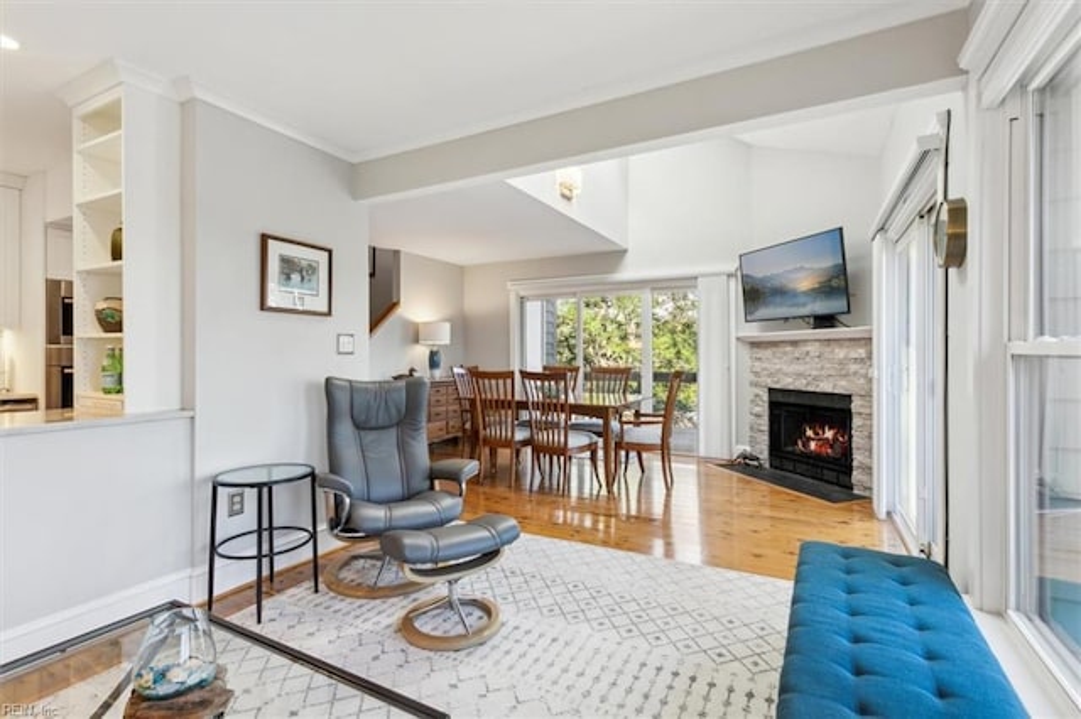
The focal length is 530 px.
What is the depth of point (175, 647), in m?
1.187
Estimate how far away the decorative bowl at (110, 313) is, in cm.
260.2
